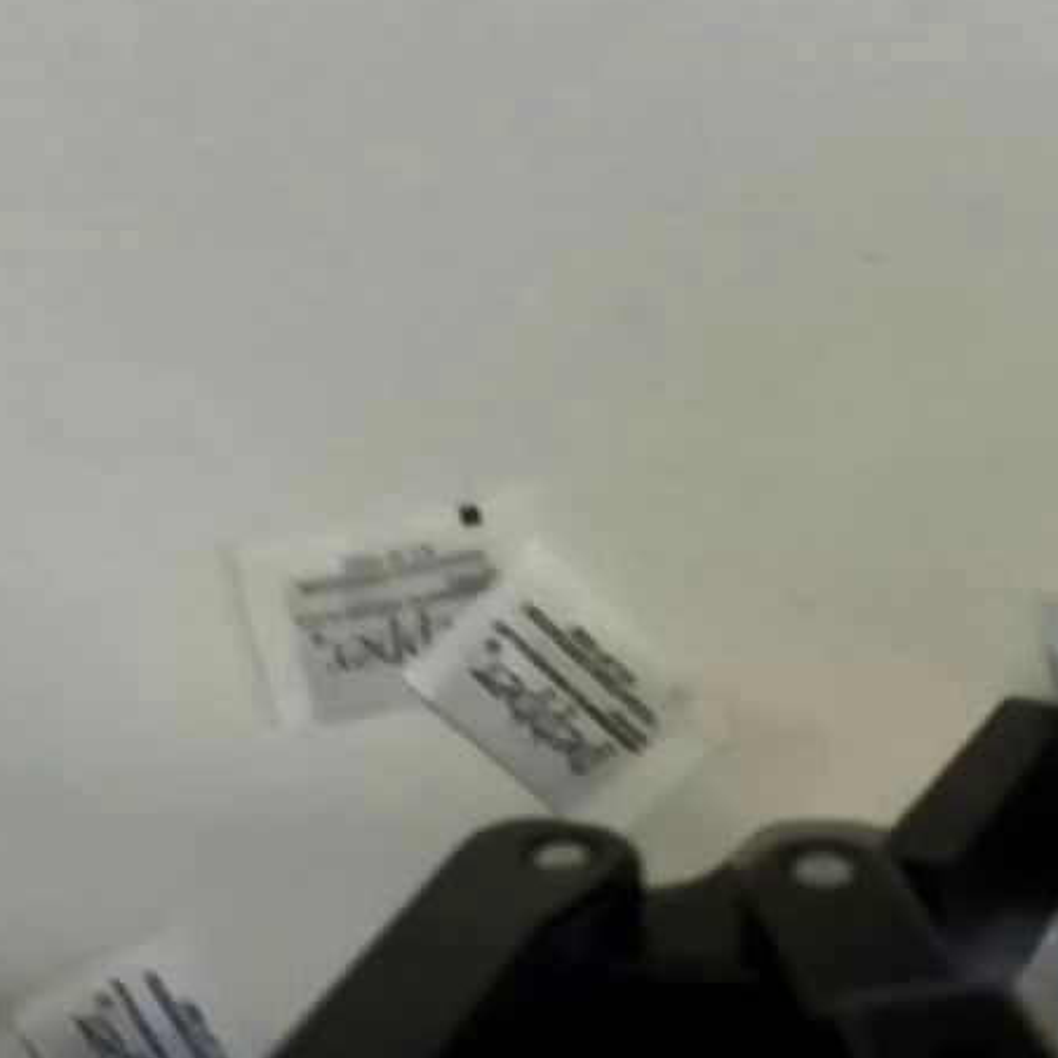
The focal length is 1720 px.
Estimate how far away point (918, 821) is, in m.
0.137
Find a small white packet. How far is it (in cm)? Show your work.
Pixel: (546, 680)
Opposite edges: (471, 610), (667, 789)
Apparent span = sqrt((667 - 471)^2 + (789 - 610)^2) = 265 px
Physical span ≈ 3.7 cm
Depth = focal length * physical span / apparent span = 1720 * 3.7 / 265 = 24.0 cm
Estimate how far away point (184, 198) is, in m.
0.211
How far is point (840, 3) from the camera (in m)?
0.212
